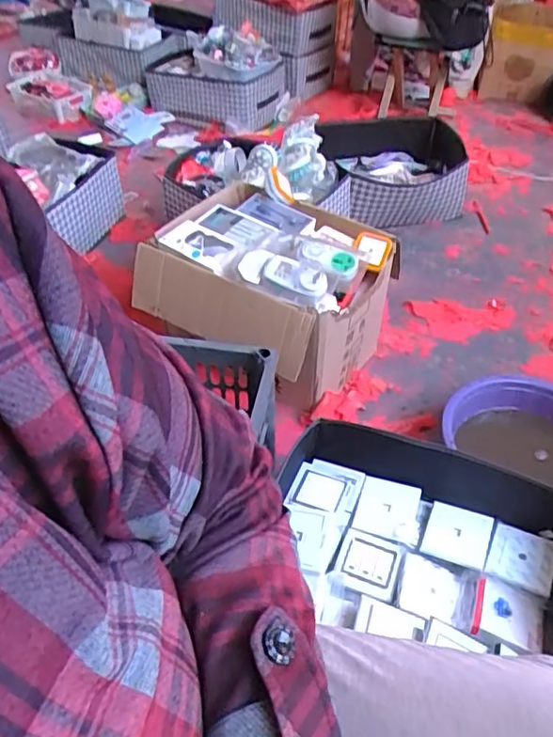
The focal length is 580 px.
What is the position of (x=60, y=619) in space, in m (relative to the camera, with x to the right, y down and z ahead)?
(-0.074, 0.086, 0.199)

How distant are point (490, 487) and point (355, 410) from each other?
349mm

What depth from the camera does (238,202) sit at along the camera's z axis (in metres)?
1.237

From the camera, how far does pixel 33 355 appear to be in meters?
0.195

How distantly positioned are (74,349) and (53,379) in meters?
0.013

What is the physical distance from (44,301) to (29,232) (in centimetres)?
2.4

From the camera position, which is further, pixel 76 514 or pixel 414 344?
pixel 414 344

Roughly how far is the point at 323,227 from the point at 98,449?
3.292ft

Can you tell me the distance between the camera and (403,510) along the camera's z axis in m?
0.864

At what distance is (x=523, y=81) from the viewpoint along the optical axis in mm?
2340

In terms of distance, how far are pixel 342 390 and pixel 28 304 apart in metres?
0.979

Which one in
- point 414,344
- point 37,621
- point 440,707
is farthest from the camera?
point 414,344

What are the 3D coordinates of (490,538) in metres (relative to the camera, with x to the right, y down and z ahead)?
(0.306, 0.243, 0.829)

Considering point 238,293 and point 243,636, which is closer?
point 243,636

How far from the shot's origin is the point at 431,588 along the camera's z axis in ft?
2.575

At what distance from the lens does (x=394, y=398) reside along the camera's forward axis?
1172 millimetres

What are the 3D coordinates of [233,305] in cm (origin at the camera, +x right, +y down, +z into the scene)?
(-7.6, -11.2, 102.5)

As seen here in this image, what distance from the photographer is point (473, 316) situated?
52.93 inches

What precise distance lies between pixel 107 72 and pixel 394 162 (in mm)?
1488

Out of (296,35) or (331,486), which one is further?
(296,35)

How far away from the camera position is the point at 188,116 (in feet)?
7.857

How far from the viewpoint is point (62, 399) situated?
19.9cm

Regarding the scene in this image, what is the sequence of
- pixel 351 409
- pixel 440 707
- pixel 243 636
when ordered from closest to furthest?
pixel 243 636
pixel 440 707
pixel 351 409
